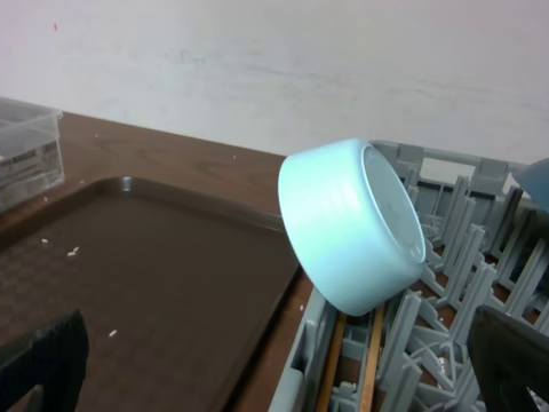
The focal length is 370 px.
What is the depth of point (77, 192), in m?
0.459
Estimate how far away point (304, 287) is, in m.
0.357
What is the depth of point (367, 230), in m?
0.199
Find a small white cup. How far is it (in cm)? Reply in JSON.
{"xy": [348, 212], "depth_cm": 20.2}
